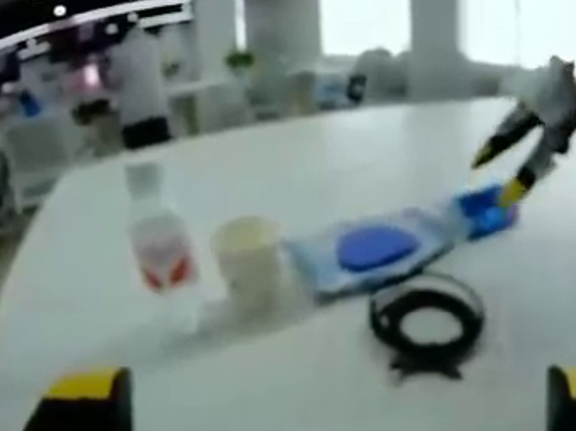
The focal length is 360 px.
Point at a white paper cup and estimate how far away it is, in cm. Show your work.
Position in the image: (247, 240)
Edges: (244, 217), (250, 314)
Span in the image = sqrt((250 - 244)^2 + (314 - 217)^2) = 97 px
Physical span ≈ 10.2 cm
Depth = focal length * physical span / span in the image = 360 * 10.2 / 97 = 37.9 cm
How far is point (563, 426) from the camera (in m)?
0.065
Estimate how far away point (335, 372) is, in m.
0.291
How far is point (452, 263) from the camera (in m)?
0.430
